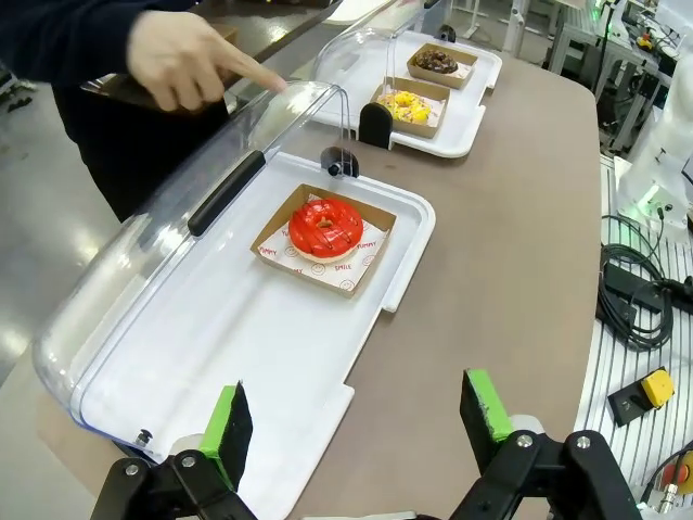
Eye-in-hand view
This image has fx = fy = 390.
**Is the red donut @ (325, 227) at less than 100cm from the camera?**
yep

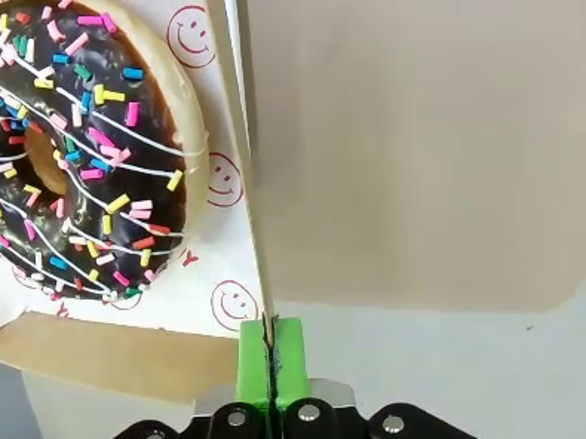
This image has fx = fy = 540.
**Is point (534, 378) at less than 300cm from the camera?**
yep

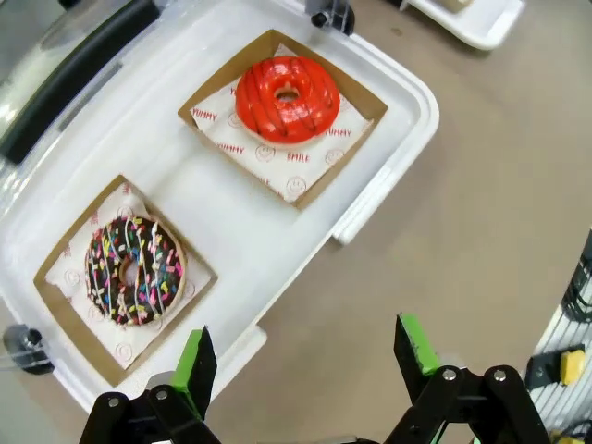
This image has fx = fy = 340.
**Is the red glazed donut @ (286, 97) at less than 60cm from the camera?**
yep

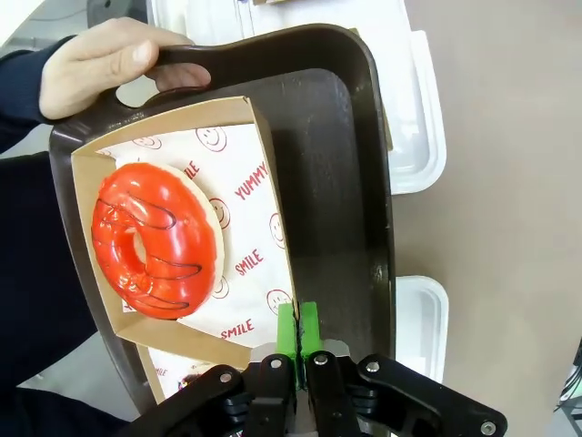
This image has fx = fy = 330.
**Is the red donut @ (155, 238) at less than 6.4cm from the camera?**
nope

